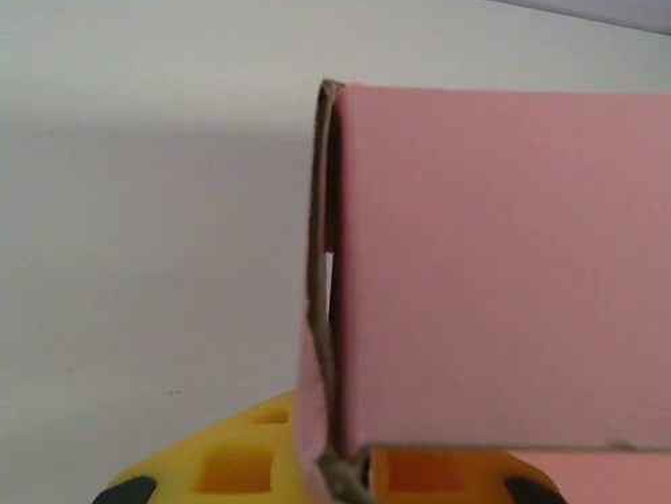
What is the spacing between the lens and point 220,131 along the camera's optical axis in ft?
1.04

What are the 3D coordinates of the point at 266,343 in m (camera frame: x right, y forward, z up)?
(-0.034, 0.262, -0.045)

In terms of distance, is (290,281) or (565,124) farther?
(290,281)

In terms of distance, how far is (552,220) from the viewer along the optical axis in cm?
5.5

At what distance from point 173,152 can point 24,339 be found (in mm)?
126

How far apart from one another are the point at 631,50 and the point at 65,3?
0.57 m

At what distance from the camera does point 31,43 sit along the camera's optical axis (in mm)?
300

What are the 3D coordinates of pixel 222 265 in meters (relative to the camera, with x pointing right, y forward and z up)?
(-0.059, 0.274, -0.007)

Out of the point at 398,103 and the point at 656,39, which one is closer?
the point at 398,103

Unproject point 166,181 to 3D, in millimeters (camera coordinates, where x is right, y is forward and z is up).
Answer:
(-92, 287, 39)

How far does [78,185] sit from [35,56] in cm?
9.4

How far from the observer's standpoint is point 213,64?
344mm

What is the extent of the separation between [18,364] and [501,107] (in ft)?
0.74

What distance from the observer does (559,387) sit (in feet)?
0.16

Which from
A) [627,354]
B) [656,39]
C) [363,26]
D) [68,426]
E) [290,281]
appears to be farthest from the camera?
[656,39]

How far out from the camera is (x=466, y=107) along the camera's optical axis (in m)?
0.06

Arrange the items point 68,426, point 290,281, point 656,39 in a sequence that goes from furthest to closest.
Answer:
point 656,39 > point 290,281 > point 68,426

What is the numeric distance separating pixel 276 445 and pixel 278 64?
334 millimetres

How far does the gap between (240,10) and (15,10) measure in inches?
5.80

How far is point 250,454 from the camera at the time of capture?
7.3 centimetres

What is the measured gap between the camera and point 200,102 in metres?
0.32

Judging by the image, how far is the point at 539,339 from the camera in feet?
0.16

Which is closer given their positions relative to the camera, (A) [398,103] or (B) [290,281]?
(A) [398,103]
